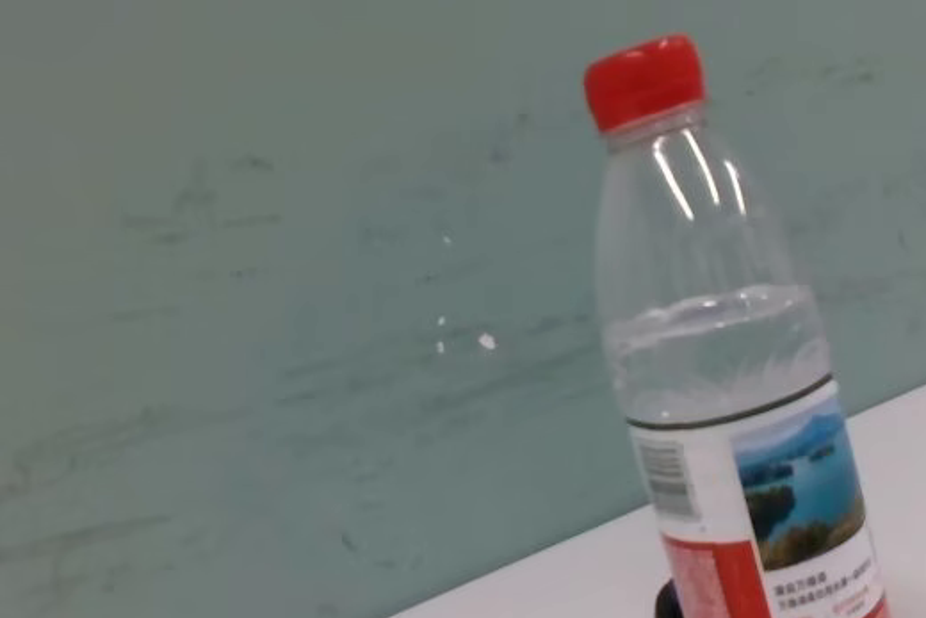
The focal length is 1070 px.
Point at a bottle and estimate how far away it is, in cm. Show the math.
Position in the image: (718, 357)
Edges: (632, 432), (831, 375)
Apparent size = √((831 - 632)² + (432 - 375)²) = 207 px
Physical size ≈ 5.8 cm
Distance = focal length × physical size / apparent size = 1070 × 5.8 / 207 = 30.0 cm
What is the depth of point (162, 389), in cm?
51.1
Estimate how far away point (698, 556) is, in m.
0.311
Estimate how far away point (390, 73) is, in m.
0.541
